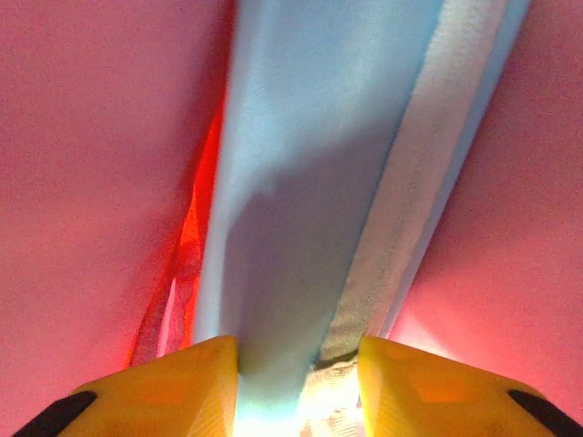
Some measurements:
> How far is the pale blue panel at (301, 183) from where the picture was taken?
7.9 centimeters
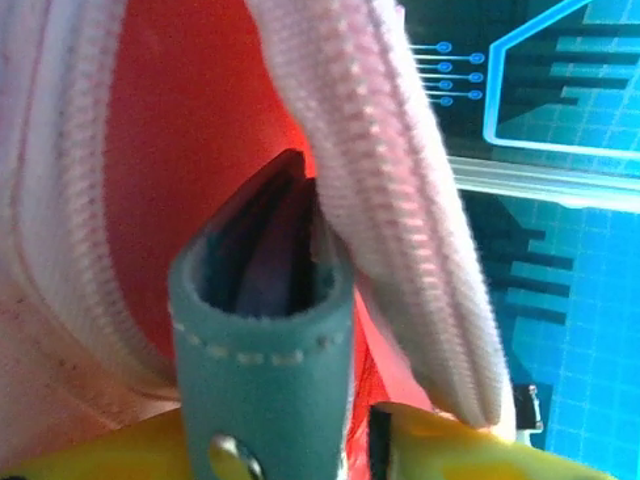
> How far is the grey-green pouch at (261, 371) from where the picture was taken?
4.9 centimeters
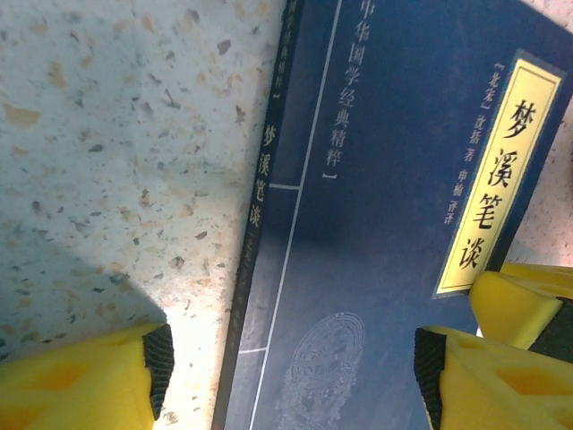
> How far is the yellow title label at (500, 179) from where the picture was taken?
13.7 centimeters
